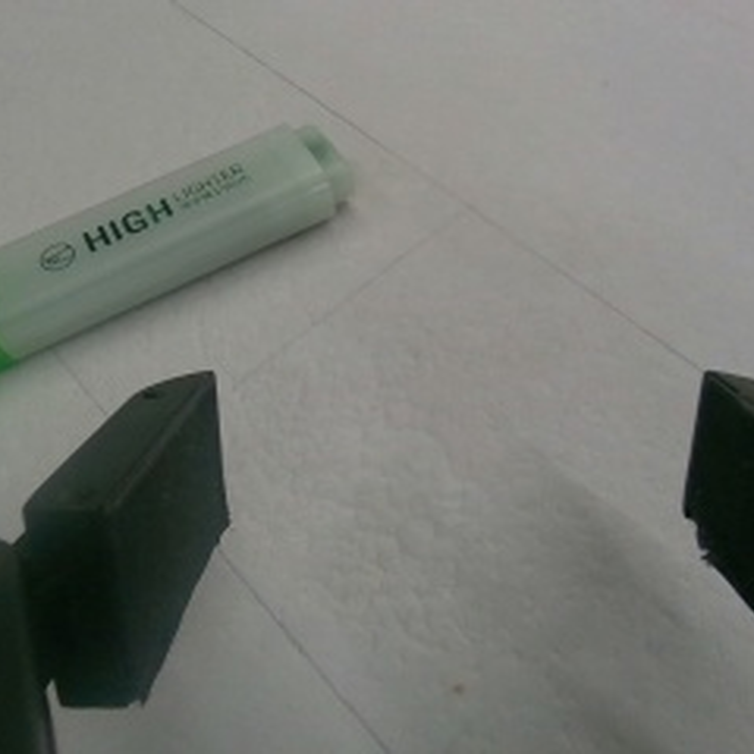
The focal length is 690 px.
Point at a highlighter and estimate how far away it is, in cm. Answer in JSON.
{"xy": [51, 274], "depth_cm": 13.6}
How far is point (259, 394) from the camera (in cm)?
13.8
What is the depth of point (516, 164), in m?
0.170
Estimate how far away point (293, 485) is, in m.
0.128
